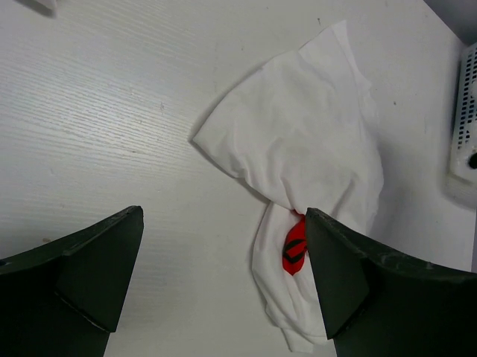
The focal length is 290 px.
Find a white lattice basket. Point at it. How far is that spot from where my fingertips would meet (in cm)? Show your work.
Where the fingertips would meet: pixel (222, 214), depth ~ 14.9 cm
White lattice basket: pixel (463, 111), depth ~ 58.8 cm
Ahead = object depth - fingertip depth = 58.8 - 14.9 = 43.9 cm
Right of the fingertips ~ 47.5 cm
Down from the fingertips ~ -15.8 cm
Total distance = sqrt(ahead**2 + right**2 + down**2) = sqrt(43.9**2 + 47.5**2 + (-15.8)**2) = 66.6 cm
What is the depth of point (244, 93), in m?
0.31
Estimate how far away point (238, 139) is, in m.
0.30
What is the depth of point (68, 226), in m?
0.24
